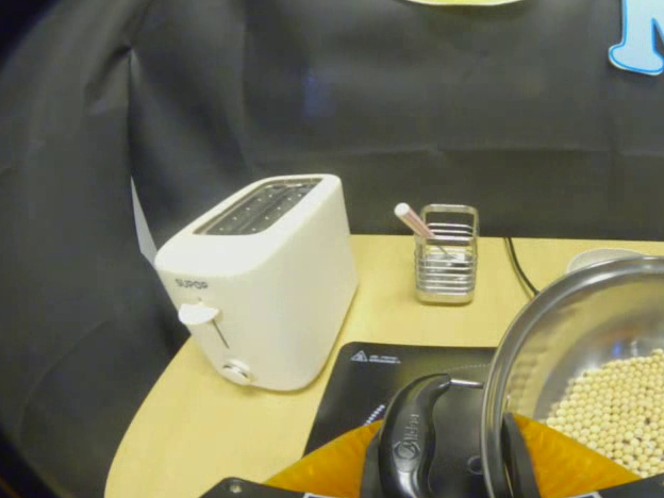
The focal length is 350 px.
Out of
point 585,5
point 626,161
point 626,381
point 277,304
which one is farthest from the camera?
point 626,161

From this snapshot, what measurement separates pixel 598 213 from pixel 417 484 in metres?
0.669

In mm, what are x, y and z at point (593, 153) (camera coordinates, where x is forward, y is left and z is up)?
(458, -454, 207)

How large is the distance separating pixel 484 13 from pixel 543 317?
554 mm

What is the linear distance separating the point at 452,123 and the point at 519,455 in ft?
1.842

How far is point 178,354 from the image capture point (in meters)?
0.399

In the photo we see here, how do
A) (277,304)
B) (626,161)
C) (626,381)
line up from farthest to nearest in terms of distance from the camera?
(626,161) > (277,304) > (626,381)

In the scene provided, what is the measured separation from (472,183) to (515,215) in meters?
0.112

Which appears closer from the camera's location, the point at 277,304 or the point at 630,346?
the point at 630,346

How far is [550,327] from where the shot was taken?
0.165m

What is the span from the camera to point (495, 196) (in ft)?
1.851

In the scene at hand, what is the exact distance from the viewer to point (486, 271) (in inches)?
19.14

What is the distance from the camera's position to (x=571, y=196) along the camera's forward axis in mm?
513

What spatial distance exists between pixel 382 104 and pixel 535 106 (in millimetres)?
265

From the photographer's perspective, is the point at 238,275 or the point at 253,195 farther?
the point at 253,195

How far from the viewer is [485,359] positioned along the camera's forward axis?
0.262 m

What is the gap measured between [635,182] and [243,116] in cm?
78.2

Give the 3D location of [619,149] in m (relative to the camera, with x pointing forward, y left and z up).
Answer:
(0.433, -0.506, 0.221)

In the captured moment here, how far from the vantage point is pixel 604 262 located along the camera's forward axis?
176mm

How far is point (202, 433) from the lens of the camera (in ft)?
0.947

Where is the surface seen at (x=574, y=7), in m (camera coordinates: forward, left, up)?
(0.329, -0.349, 0.487)

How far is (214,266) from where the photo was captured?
0.256m

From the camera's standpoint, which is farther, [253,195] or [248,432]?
[253,195]
